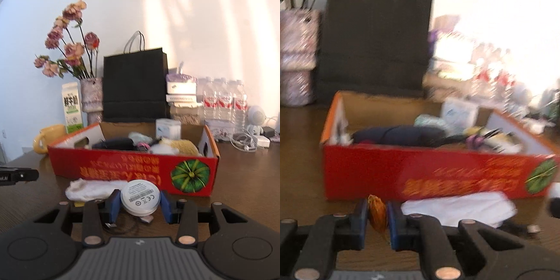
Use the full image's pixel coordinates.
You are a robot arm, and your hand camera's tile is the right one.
depth order the surface at column 311, row 222 vs the surface at column 322, row 189 - farther:
surface at column 322, row 189
depth order the surface at column 340, row 133 vs the red box at pixel column 432, row 178 - farther:
surface at column 340, row 133
depth order the surface at column 520, row 74 vs the surface at column 506, row 178 - farther:
surface at column 520, row 74
depth order the surface at column 556, row 50 vs the surface at column 304, row 66 - farther:
surface at column 556, row 50
